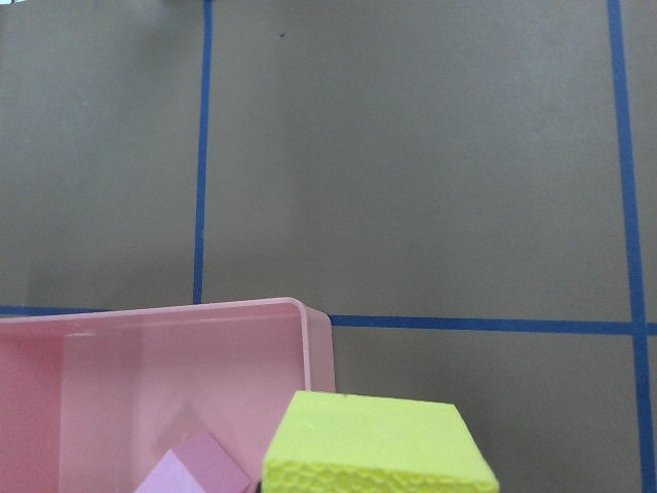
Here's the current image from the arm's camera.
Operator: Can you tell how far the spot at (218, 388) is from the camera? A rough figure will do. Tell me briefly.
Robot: Its depth is about 445 millimetres.
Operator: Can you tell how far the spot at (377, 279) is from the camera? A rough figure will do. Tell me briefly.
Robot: Its depth is about 432 millimetres.
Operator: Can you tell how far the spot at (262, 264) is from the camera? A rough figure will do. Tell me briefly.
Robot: Its depth is about 462 millimetres.
